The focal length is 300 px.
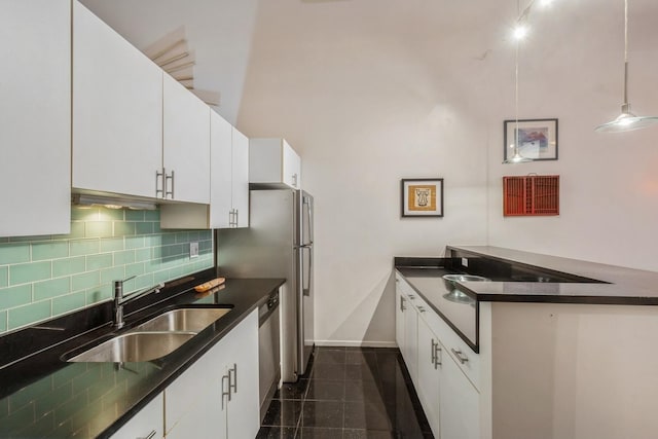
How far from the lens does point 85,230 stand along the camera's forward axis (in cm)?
142

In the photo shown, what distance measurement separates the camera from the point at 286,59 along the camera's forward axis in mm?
3289

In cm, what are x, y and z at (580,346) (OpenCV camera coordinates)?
(93, 47, 112)

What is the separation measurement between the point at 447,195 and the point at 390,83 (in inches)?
53.8

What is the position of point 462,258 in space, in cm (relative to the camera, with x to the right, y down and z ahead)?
(128, 38, 292)

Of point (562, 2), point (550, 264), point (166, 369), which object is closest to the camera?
point (166, 369)

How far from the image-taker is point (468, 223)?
326 centimetres

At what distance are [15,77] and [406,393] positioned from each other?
2798 mm

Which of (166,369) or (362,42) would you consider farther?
(362,42)

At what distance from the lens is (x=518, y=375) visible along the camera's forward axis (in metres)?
1.14

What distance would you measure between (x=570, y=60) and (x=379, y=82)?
197 centimetres

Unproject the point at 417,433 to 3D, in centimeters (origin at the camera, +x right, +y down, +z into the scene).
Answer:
(58, 139, 197)

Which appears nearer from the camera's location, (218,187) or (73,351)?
(73,351)

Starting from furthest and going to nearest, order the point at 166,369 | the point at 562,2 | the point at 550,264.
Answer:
the point at 562,2, the point at 550,264, the point at 166,369

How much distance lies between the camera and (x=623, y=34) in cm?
307

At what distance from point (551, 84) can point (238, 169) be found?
10.9ft

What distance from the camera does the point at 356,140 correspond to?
333cm

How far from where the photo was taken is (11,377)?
1.00 metres

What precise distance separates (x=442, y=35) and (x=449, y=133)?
992mm

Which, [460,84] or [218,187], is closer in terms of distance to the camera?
[218,187]

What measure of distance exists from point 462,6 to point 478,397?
308 cm

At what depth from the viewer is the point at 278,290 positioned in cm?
246

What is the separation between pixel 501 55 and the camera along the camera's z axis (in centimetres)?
320
